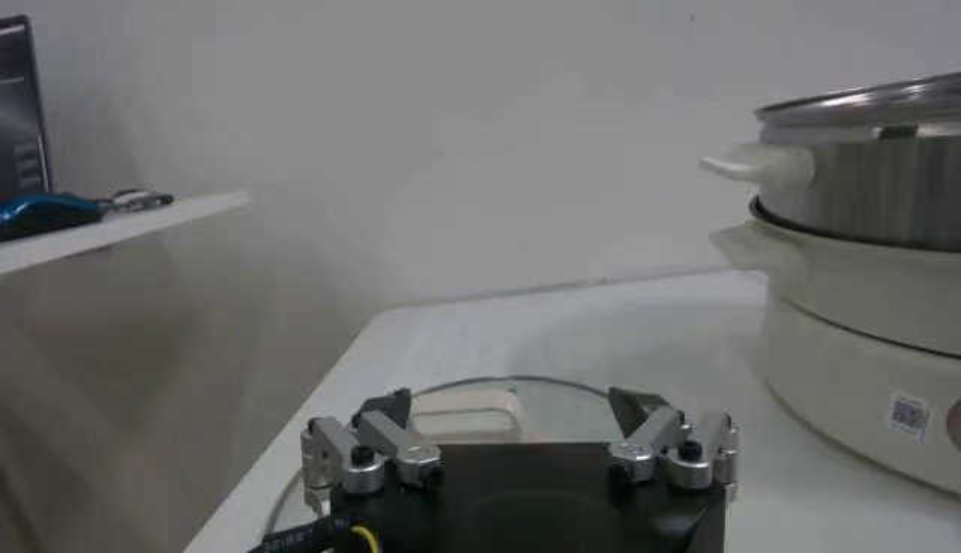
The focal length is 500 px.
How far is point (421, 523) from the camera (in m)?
0.136
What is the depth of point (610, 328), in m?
0.564
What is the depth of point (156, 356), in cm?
81.6
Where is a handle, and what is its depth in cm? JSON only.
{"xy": [766, 164], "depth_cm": 29.4}
